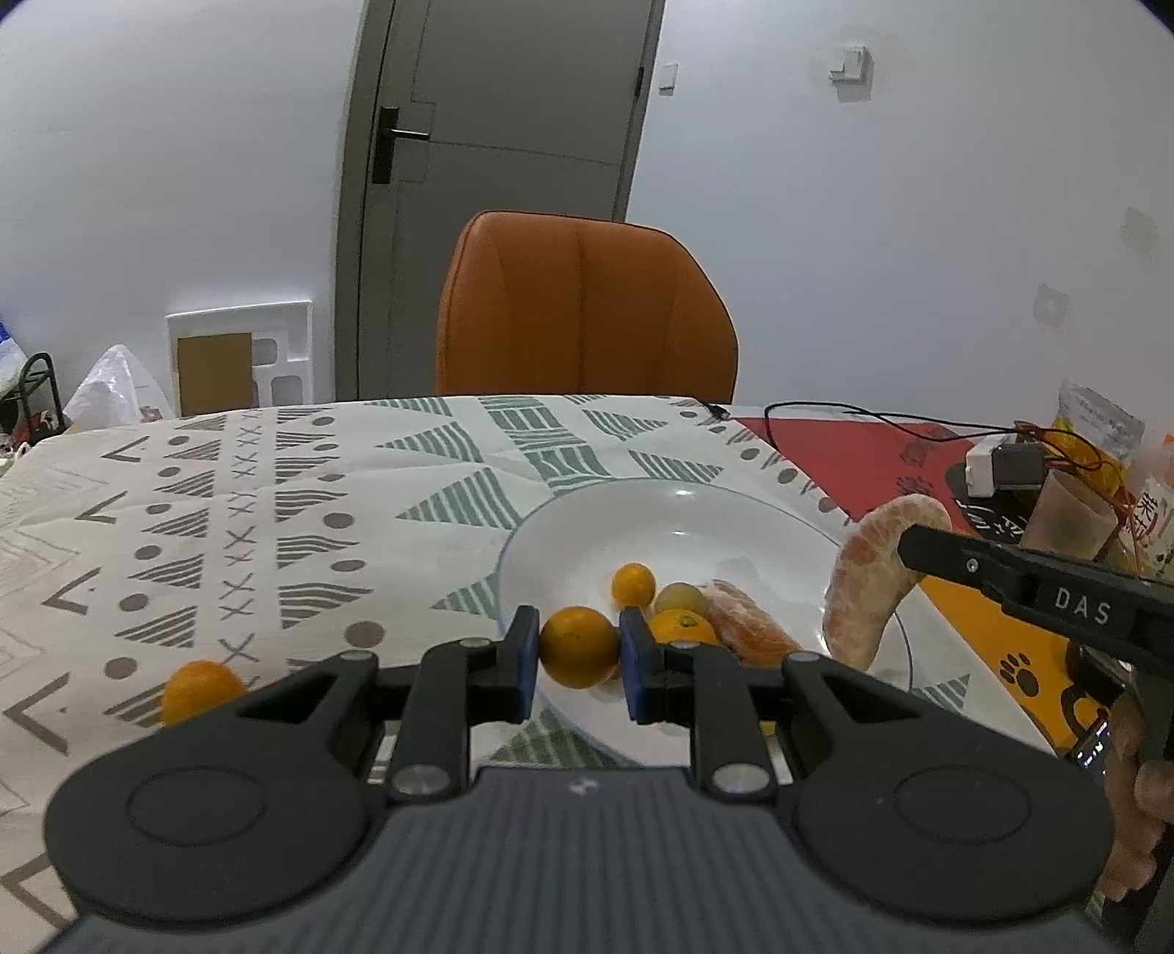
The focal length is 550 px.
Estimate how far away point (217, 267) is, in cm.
119.6
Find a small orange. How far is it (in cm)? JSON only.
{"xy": [579, 646], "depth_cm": 13.2}
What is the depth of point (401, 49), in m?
1.07
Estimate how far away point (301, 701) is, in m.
0.08
